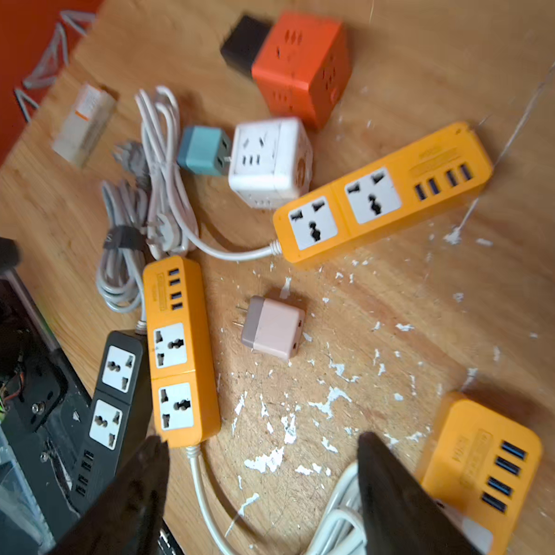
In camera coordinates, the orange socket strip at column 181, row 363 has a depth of 0.277 meters.
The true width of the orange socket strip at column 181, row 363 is 0.056 meters.
